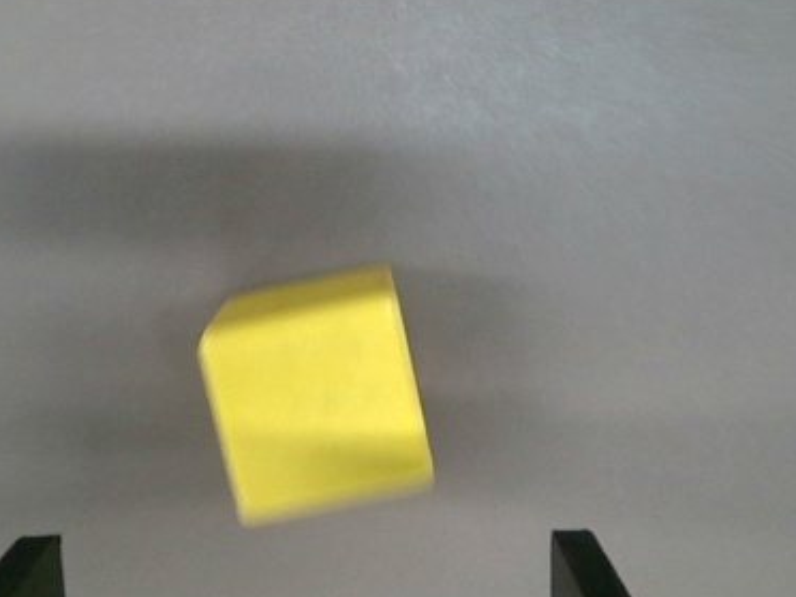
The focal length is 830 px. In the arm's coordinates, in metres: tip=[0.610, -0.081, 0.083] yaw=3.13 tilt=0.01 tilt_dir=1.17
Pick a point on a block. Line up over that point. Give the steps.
Block: pixel (317, 392)
Going straight down, the gripper lands at: (316, 483)
Gap right in the picture ≈ 0.001 m
Gap up in the picture ≈ 0.022 m
Picture right, in the arm's axes = (cos(yaw), sin(yaw)) = (cos(3.13), sin(3.13)) = (-1.000, 0.012)
Picture up, in the arm's axes = (-sin(yaw), cos(yaw)) = (-0.012, -1.000)
Move = gap right × picture right + gap up × picture up = 0.001 × (-1.000, 0.012) + 0.022 × (-0.012, -1.000) = (-0.001, -0.022) m
Target = tip + move = (0.610, -0.081) + (-0.001, -0.022) = (0.609, -0.103) m
Distance to move = √((-0.001)² + (-0.022)²) = 0.022 m
Lined up to begin with (within 0.02 m)? 0.022 ≥ 0.02, so no
